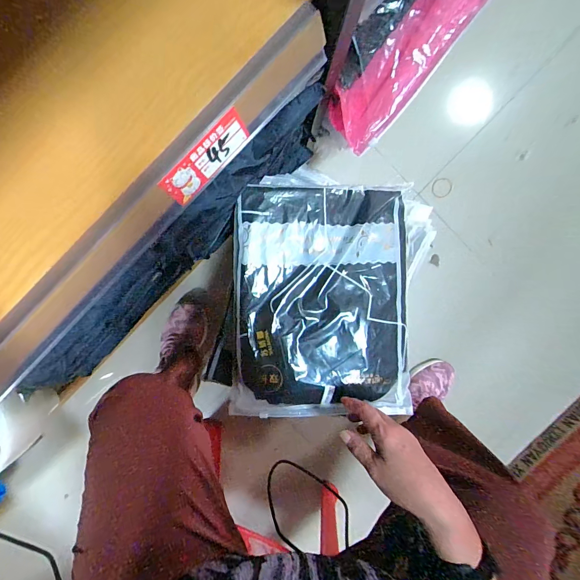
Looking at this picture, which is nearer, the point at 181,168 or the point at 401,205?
the point at 181,168

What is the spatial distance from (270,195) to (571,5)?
106.7 centimetres

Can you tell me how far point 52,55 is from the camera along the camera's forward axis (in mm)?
285

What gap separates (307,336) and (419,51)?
1.282ft

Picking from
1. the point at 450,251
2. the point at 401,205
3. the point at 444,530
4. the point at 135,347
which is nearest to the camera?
the point at 444,530

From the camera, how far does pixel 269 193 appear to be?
47.5 cm

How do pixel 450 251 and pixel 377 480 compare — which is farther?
pixel 450 251

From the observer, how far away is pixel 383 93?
0.43 m

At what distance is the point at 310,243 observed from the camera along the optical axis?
48.6 cm

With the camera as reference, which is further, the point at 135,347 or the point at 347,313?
the point at 135,347

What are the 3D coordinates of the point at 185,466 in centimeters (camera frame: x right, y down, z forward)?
(-12.5, 21.1, 40.4)

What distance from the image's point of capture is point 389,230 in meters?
0.50

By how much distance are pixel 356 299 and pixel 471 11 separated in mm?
373

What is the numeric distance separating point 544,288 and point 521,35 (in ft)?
3.08

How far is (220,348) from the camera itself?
1.723ft

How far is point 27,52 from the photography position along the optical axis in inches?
11.02

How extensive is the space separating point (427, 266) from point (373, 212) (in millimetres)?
383

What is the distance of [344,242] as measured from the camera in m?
0.49

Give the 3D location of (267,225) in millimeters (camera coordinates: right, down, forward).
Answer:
(-31, -91, 477)

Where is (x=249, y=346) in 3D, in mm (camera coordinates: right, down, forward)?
(-58, 82, 485)

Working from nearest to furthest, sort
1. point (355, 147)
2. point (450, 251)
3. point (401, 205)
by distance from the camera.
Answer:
point (355, 147), point (401, 205), point (450, 251)

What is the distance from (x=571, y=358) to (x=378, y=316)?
427 millimetres

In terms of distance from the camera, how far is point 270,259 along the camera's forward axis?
1.583 ft
